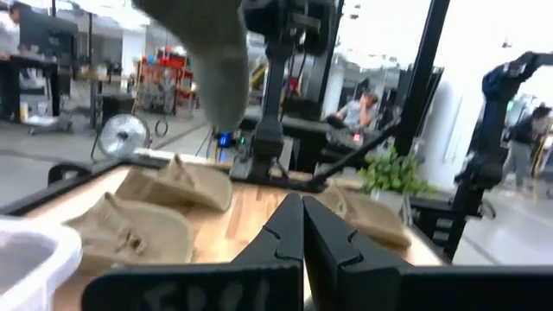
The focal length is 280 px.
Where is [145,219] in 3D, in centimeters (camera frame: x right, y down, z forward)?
(-18.5, 8.6, 38.6)

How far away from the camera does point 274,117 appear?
2.276 feet

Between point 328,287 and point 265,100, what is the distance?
64.0cm

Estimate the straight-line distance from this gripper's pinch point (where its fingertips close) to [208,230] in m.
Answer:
0.321

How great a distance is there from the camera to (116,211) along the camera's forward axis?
389mm

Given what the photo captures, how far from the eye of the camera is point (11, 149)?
242.1 cm

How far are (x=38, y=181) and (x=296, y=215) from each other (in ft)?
8.582

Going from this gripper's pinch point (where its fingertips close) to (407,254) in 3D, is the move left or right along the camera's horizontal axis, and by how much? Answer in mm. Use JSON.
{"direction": "right", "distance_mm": 207}

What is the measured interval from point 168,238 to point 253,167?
310 millimetres

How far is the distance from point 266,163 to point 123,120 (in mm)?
2890

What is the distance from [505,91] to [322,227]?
0.853m

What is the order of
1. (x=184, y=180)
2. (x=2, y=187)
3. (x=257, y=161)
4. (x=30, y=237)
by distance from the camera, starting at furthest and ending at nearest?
(x=2, y=187) > (x=257, y=161) > (x=184, y=180) > (x=30, y=237)

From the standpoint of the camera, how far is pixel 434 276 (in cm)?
3.6

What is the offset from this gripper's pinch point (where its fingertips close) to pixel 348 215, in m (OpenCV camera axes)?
(0.116, 0.085, 0.398)

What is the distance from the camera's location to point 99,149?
8.948 feet

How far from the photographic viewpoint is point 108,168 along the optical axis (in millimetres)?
531

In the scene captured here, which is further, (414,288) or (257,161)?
(257,161)

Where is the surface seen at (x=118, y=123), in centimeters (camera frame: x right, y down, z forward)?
(-173.6, -37.8, 301.2)

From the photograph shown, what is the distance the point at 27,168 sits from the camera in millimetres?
2169

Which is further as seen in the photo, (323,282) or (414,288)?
(323,282)

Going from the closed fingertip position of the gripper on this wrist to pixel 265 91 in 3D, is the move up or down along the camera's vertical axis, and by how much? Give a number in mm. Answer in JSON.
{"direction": "up", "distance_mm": 181}

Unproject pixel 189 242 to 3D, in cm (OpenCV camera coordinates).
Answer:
(-11.6, 11.0, 36.2)

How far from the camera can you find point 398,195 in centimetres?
65.8

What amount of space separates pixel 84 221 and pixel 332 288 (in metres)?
0.405

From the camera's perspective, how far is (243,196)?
0.509 meters

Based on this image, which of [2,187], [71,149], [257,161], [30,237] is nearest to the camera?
[30,237]

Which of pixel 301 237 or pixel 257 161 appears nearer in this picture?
pixel 301 237
